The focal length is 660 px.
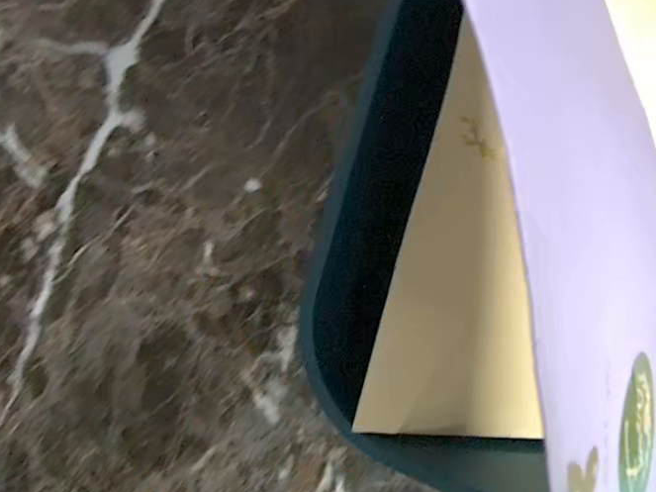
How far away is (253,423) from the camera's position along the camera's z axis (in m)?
0.35

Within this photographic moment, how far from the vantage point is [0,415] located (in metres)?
0.41

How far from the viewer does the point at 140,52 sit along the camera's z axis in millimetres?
356

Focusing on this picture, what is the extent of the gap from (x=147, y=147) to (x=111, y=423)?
0.419 ft

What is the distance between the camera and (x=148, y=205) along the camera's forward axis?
0.36 metres

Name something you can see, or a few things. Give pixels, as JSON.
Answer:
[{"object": "lilac envelope", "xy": [569, 165]}]

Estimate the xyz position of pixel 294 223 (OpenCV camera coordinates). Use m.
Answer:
(-0.012, -0.011, 0.334)

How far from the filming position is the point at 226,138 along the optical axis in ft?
1.12

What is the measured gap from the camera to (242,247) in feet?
1.13

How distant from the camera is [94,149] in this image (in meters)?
0.37

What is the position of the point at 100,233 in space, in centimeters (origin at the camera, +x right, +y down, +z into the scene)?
(-10.1, -0.8, 37.4)

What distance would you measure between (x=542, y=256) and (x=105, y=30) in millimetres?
319

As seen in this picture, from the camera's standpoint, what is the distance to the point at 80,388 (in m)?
0.39
